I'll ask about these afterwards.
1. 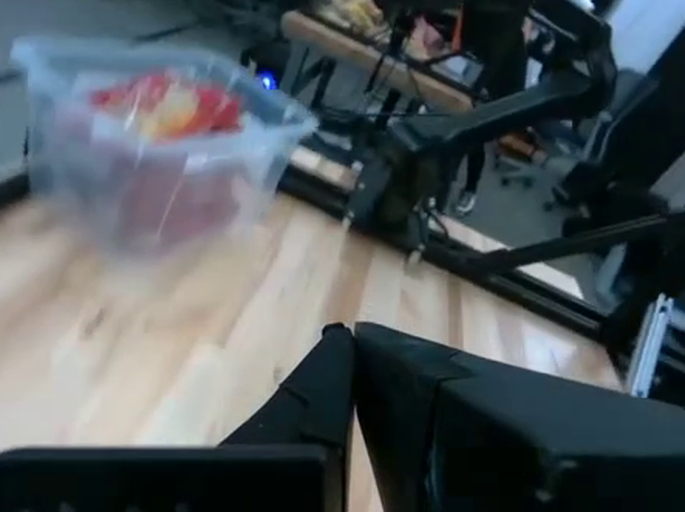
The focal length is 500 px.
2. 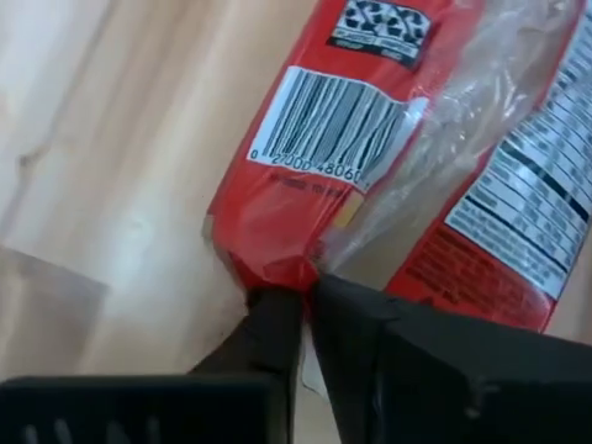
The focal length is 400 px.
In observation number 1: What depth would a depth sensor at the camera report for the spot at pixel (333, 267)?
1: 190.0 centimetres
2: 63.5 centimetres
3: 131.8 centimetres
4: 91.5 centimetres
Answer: 2
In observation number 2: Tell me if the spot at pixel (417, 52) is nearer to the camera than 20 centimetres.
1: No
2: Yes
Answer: 2
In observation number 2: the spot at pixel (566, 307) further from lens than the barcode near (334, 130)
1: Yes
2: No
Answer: 1
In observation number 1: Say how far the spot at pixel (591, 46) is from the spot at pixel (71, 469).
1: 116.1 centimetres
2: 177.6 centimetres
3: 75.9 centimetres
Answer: 3
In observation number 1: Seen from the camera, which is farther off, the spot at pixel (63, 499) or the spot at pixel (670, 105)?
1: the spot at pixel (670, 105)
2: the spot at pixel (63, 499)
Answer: 1
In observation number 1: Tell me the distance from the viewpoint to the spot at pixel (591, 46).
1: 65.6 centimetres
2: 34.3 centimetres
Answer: 1
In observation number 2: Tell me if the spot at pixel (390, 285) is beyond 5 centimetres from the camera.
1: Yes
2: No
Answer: 1
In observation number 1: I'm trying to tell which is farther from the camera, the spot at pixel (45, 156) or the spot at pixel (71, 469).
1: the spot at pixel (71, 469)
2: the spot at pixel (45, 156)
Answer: 2
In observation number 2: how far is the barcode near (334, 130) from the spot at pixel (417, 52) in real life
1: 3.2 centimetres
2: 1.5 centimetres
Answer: 1
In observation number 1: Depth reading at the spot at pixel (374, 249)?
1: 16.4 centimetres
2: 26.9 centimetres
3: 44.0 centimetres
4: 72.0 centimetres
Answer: 4
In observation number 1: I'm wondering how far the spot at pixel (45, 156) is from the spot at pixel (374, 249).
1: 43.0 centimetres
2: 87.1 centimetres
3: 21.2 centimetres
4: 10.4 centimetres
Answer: 1
